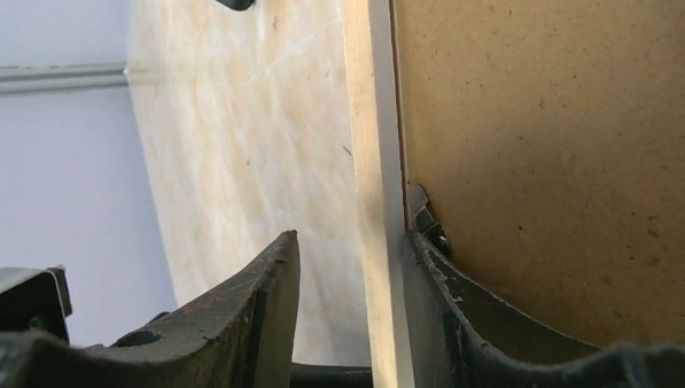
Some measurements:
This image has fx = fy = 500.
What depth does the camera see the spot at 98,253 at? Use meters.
0.729 m, roughly.
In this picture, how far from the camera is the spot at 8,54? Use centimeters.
Roughly 68.4 cm from the viewpoint.
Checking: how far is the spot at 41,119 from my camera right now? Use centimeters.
Approximately 74.8 cm.
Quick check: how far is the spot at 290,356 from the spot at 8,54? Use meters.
I get 0.751 m.
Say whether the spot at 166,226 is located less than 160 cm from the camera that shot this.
Yep.
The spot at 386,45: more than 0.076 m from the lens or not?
Yep.
